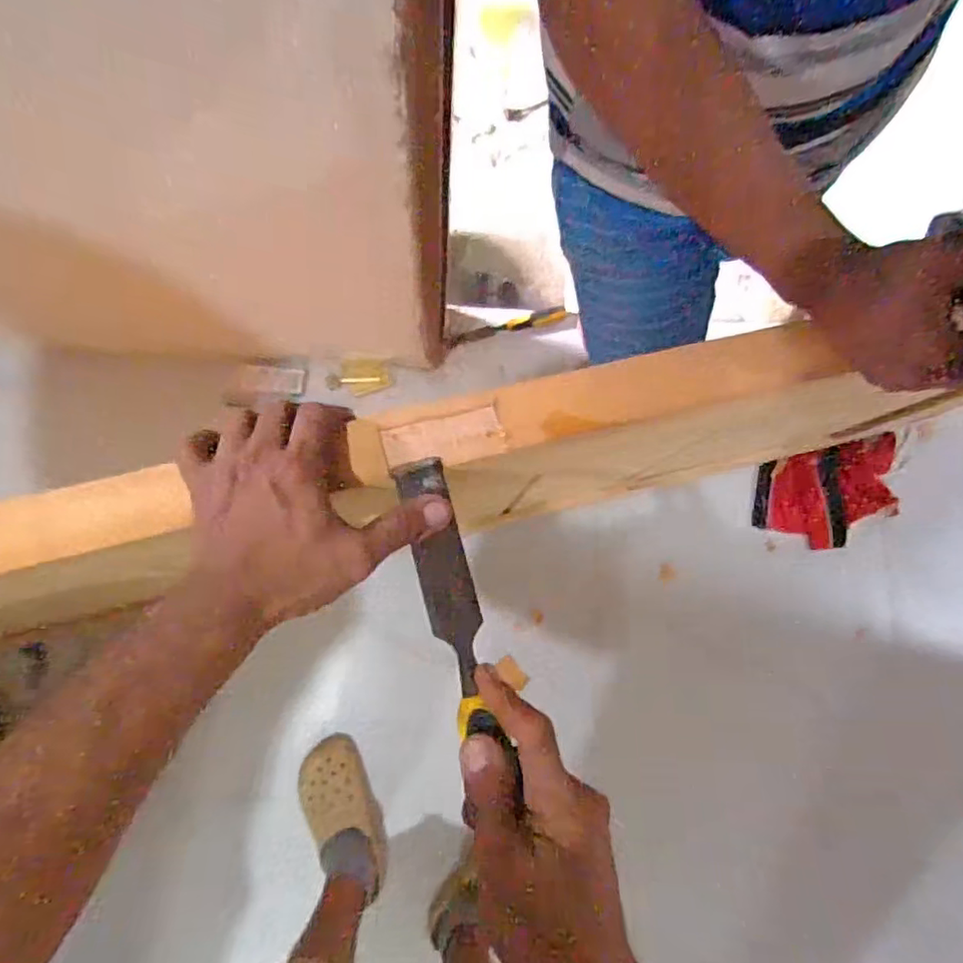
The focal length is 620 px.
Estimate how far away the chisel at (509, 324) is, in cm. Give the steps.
Endpoints: (450, 314), (571, 314)
Real span ≈ 24.5 cm
Span in the image = 571 − 450 = 121 px
Depth = focal length × real span / span in the image = 620 × 24.5 / 121 = 125.5 cm
